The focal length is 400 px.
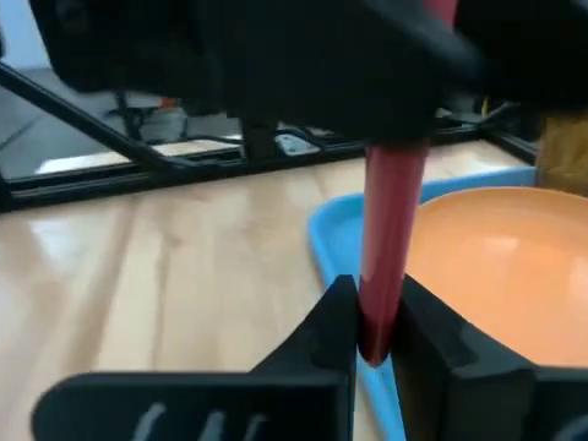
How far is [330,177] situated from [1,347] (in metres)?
0.384

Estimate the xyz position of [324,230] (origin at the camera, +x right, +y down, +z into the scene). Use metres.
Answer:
(0.032, 0.011, 0.410)

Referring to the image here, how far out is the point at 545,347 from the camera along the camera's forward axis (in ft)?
0.866

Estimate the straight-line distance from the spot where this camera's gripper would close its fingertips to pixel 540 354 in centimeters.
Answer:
22.5

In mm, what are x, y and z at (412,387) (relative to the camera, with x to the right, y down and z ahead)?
(22, 31, 72)

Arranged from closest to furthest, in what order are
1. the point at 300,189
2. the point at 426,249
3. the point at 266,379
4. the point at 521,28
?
1. the point at 266,379
2. the point at 521,28
3. the point at 426,249
4. the point at 300,189

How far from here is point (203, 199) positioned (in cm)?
51.5

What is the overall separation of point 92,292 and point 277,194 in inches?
9.17

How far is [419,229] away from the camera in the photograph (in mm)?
368

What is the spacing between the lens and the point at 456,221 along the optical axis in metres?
0.384

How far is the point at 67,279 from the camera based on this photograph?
0.399 m

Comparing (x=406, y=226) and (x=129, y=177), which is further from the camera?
(x=129, y=177)

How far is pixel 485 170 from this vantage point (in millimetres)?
512

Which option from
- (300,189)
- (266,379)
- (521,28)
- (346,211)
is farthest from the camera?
(300,189)

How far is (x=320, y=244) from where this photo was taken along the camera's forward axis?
0.375 metres

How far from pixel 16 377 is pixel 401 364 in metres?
0.327

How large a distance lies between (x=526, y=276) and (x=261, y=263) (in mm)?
240

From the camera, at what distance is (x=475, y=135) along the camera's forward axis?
0.603 meters

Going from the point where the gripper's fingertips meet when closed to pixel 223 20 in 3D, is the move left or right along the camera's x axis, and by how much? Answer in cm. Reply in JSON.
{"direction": "left", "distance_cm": 2.9}

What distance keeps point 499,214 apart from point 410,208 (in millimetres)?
372

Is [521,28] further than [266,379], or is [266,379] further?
[521,28]

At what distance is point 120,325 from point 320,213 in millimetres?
212

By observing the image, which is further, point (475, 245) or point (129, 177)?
point (129, 177)

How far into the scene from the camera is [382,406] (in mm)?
228

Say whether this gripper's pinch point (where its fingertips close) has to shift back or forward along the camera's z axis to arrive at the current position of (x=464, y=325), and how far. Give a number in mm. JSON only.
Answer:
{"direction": "back", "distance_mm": 37}

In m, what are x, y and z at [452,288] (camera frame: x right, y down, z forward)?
(0.133, 0.057, 0.322)

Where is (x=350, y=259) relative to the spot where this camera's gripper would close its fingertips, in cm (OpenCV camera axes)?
(3.6, 1.8, 27.5)
